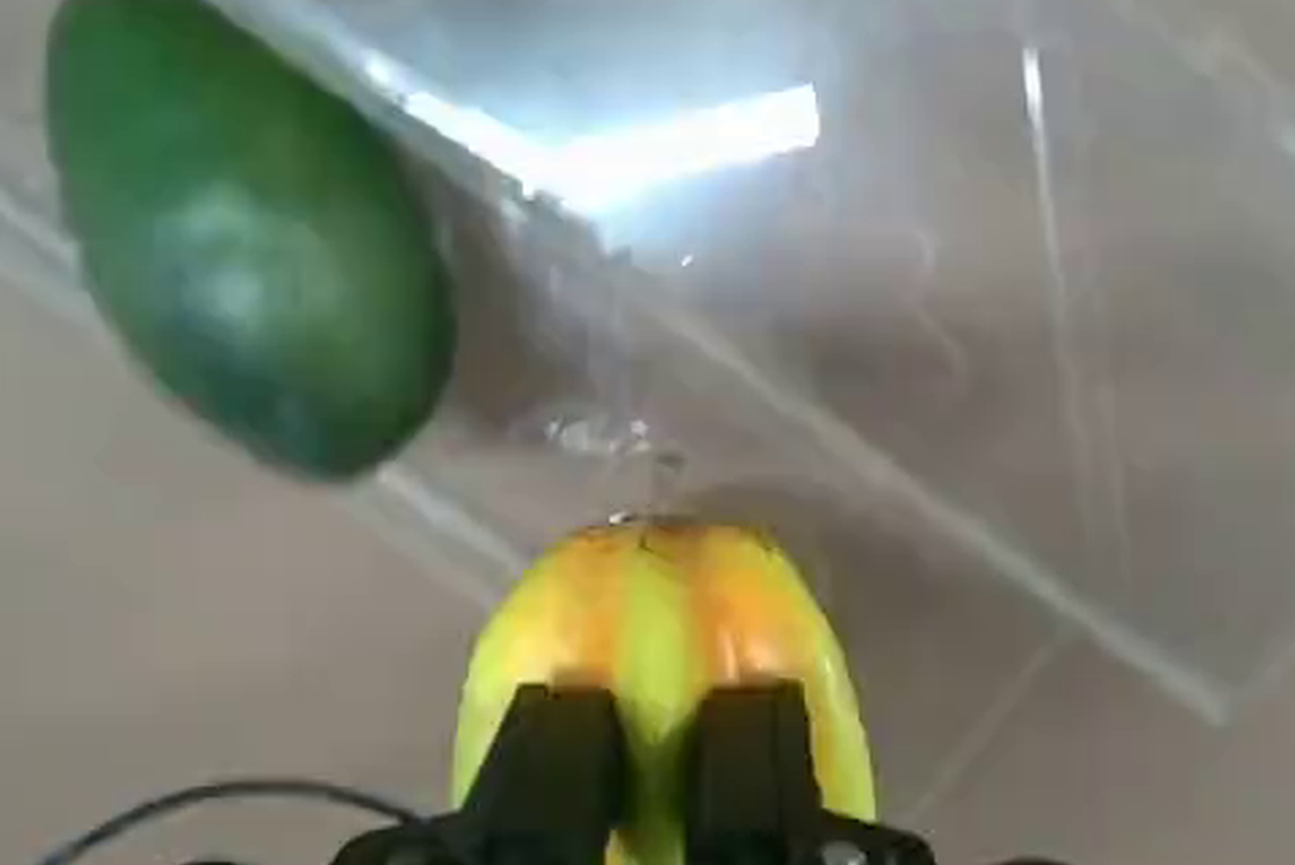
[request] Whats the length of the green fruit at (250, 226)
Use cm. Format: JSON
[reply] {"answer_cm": 8.0}
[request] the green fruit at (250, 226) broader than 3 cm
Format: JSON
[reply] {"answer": true}
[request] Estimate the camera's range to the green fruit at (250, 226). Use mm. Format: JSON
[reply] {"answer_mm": 164}
